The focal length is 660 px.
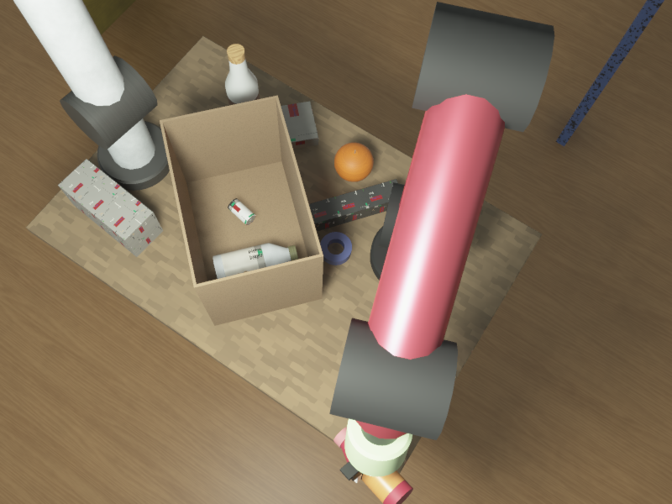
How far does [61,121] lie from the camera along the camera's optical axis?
2364mm

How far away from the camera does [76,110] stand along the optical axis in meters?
1.066

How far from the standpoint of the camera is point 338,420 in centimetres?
113.9

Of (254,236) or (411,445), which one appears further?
(254,236)

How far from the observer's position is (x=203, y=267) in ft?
3.963

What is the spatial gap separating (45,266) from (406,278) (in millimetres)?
1800

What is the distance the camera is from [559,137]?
2.360 m

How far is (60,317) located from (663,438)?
191.4 centimetres

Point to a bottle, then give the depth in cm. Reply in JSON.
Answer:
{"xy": [252, 259], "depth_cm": 117.5}

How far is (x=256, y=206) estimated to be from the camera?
4.195 ft

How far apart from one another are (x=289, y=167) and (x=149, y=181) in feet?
0.944

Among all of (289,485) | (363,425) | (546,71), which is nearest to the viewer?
(546,71)

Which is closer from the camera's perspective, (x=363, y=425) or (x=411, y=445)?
(x=363, y=425)

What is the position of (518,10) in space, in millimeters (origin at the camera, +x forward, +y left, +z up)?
(2608, -720, 952)

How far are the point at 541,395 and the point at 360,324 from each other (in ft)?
4.980

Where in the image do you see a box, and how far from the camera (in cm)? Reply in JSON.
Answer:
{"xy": [351, 206], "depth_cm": 124.3}

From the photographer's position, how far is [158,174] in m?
1.267

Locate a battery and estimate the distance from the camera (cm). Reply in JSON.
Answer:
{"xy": [241, 212], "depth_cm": 124.5}

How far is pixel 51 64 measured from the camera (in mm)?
2451

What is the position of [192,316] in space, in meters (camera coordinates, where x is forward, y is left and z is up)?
(1.198, 0.259, -0.116)
